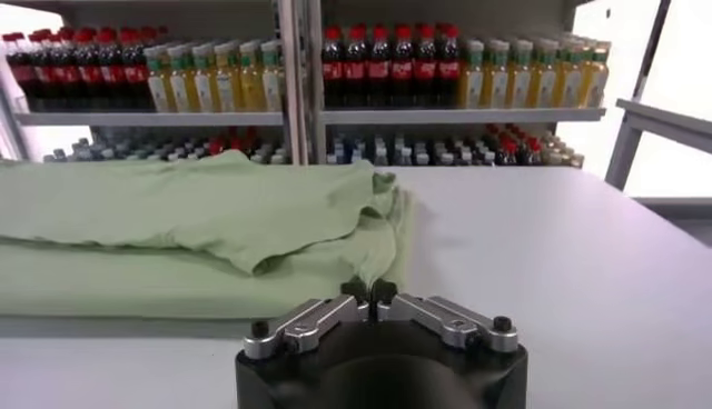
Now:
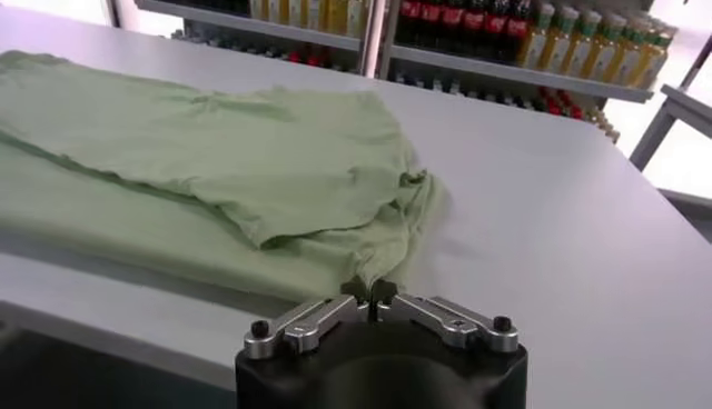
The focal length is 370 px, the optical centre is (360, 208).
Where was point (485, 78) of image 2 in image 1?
[428, 127]
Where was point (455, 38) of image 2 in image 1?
[387, 92]
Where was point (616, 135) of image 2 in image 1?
[580, 158]
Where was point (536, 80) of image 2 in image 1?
[482, 118]
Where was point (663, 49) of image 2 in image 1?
[602, 64]
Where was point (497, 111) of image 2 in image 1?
[458, 177]
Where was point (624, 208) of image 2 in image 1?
out of view
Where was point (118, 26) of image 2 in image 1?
[23, 145]
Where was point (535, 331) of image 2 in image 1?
out of view
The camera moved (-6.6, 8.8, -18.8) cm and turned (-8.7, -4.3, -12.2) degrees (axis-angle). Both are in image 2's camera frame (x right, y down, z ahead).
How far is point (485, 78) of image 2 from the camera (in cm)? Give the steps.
Same point in image 1: (428, 127)
Lens distortion: small
With the camera's turn undone = (428, 127) rotated by (8.7, 4.3, 12.2) degrees = (484, 85)
Shift in y = 85 - 78 = 7 px, too small to triangulate
Depth ≈ 148.6 cm
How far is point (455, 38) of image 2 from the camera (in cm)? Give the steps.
Same point in image 1: (387, 92)
Lens distortion: small
With the camera's turn undone = (387, 92) rotated by (8.7, 4.3, 12.2) degrees = (450, 38)
Shift in x = 450 - 455 = -5 px, too small to triangulate
Depth ≈ 124.9 cm
